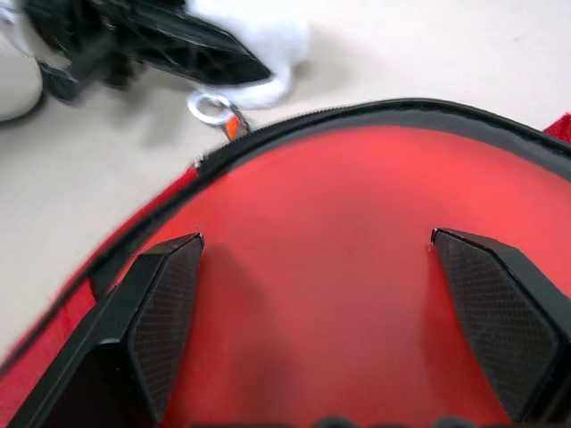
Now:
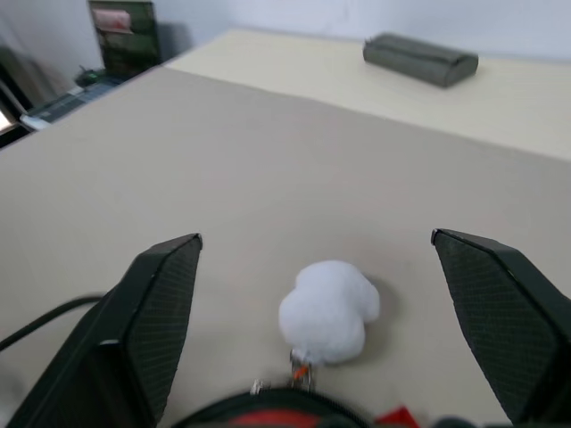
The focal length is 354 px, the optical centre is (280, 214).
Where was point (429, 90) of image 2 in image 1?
out of view
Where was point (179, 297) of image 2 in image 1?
on the gripper
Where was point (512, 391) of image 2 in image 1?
on the gripper
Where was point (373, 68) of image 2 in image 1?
out of view
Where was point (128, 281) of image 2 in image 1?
on the gripper
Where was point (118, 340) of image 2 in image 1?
on the gripper
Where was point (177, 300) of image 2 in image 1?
on the gripper
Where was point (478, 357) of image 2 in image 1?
on the gripper
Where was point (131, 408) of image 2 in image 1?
on the gripper
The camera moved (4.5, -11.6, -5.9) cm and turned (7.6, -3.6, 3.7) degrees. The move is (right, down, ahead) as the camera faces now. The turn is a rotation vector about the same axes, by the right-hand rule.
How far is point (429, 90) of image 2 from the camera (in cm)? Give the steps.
Same point in image 1: out of view, so can't triangulate
Estimated depth ≈ 51.6 cm
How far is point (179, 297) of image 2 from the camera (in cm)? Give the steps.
Same point in image 1: it moves with the camera, so can't triangulate
Estimated depth ≈ 8.4 cm
